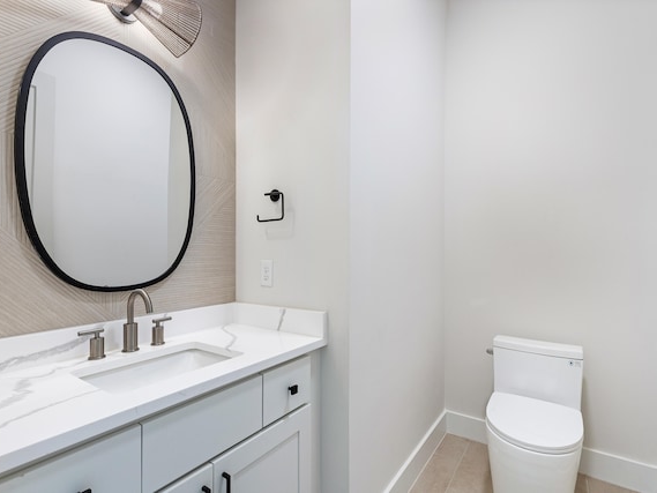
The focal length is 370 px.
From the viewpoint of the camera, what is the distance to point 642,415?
6.36 ft

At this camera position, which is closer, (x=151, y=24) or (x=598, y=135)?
(x=151, y=24)

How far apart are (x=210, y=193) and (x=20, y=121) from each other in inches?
27.9

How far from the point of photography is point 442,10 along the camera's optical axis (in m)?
2.37

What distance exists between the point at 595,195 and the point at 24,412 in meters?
2.50

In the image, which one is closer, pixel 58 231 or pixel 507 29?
pixel 58 231

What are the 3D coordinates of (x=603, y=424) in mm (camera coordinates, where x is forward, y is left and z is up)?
(2026, -1456, -944)

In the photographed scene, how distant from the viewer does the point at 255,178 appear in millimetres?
1688

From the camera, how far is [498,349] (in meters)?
2.09

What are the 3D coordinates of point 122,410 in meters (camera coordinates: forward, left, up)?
(0.79, 0.45, -0.36)

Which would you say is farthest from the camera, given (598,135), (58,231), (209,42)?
(598,135)

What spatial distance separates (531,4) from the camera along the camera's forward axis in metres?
2.18

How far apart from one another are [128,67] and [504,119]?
2003 mm

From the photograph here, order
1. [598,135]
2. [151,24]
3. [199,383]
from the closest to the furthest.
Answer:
[199,383] < [151,24] < [598,135]

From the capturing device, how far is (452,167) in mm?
2418

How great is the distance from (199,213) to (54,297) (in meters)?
0.63

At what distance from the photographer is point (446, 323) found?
244 cm

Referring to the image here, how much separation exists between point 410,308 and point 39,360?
154 cm

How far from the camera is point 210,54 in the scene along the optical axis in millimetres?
1653

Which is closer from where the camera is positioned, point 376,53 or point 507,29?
point 376,53

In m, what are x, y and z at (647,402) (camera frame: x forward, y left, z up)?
(1.93, -1.60, -0.78)

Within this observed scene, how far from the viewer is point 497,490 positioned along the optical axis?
5.42ft

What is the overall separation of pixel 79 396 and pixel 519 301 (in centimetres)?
218
